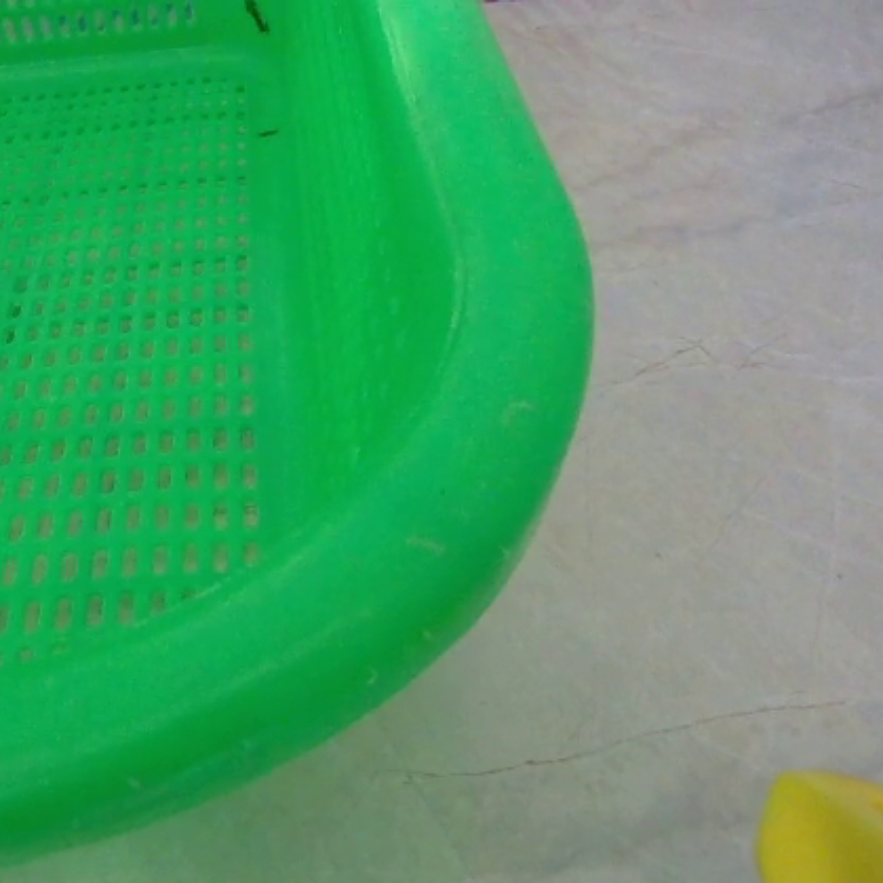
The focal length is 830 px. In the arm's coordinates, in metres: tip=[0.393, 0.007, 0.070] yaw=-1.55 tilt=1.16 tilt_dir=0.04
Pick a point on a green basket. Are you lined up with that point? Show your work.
Green basket: pixel (125, 348)
Spot straight below the gripper: (342, 821)
Error right in the image ~ -0.060 m
Error up in the image ~ 0.148 m
Image right, in the arm's axes = (cos(yaw), sin(yaw)) = (cos(-1.55), sin(-1.55)) = (0.021, -1.000)
Image up, in the arm's axes = (-sin(yaw), cos(yaw)) = (1.000, 0.021)
Move = error right * image right + error up * image up = -0.060 * (0.021, -1.000) + 0.148 * (1.000, 0.021) = (0.147, 0.063) m
Target = tip + move = (0.393, 0.007) + (0.147, 0.063) = (0.540, 0.070) m
Distance to move = sqrt(0.147**2 + 0.063**2) = 0.160 m
Lined up (within 0.02 m)? 0.160 >= 0.02, so no
